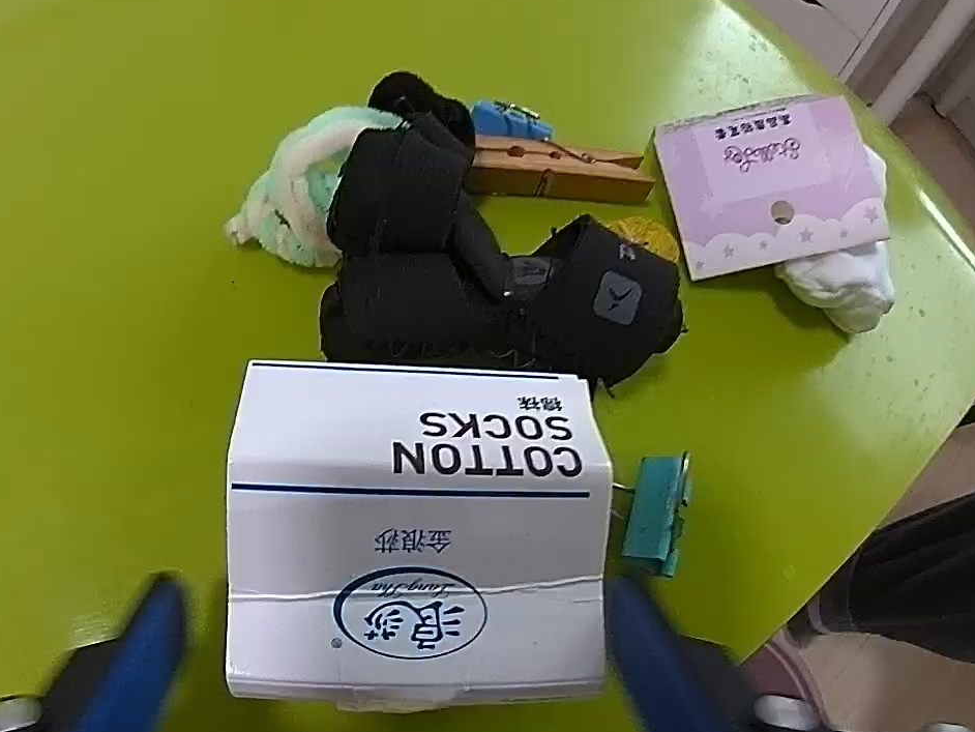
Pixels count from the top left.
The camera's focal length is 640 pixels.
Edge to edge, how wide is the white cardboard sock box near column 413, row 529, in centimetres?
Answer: approx. 6.5 centimetres
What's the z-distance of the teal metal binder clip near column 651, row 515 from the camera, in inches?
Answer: approx. 5.4 inches
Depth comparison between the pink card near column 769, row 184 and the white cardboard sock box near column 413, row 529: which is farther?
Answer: the pink card
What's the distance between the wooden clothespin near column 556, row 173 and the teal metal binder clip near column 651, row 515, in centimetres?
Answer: approx. 9.7 centimetres
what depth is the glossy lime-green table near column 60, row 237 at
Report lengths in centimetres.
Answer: approx. 16.5 centimetres
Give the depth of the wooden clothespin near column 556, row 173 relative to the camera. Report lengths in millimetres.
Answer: approx. 167 millimetres
